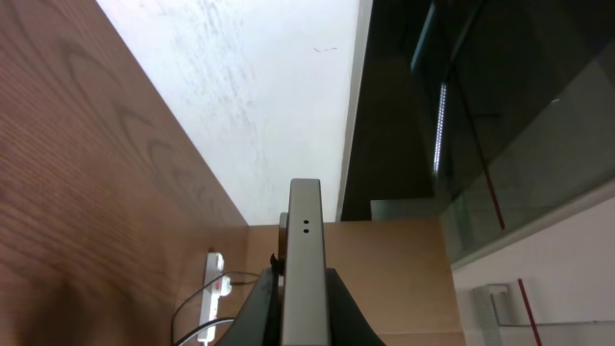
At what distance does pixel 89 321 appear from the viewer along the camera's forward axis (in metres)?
0.385

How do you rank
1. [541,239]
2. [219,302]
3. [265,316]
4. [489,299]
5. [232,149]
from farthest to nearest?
[489,299]
[541,239]
[219,302]
[232,149]
[265,316]

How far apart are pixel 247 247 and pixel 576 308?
86.51 inches

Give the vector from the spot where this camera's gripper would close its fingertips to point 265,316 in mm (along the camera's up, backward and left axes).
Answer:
(4, 30, 8)

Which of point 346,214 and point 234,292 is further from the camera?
point 346,214

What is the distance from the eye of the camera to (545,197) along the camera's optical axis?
1819 millimetres

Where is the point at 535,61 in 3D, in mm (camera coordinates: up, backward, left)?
(549, -1509, -1103)

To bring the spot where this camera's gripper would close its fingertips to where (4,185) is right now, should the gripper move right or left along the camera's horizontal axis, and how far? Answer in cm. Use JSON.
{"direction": "left", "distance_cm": 28.0}

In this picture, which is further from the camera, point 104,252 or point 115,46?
point 115,46

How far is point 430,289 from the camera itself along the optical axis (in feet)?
3.592

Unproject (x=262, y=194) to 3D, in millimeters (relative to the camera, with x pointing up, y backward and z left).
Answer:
(-68, -1009, 152)

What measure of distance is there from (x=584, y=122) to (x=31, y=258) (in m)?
1.925

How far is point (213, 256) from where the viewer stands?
2.653 feet

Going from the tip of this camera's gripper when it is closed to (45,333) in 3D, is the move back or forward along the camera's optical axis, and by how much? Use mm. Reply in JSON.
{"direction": "forward", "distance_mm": 228}

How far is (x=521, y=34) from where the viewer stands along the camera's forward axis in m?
1.452

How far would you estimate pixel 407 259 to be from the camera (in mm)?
1145

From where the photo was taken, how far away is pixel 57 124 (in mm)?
343

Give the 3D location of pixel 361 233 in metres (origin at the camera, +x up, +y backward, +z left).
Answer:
(-0.230, -1.206, -0.200)

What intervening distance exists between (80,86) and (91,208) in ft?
0.494

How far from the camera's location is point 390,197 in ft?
4.733

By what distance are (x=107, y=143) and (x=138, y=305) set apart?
26.0 cm

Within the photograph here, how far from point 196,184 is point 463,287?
3.466 metres

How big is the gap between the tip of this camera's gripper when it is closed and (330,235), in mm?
1139

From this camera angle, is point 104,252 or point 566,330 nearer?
point 104,252

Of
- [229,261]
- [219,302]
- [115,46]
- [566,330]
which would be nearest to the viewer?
[115,46]

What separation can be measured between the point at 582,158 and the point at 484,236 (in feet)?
5.058

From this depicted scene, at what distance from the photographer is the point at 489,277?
114.29 inches
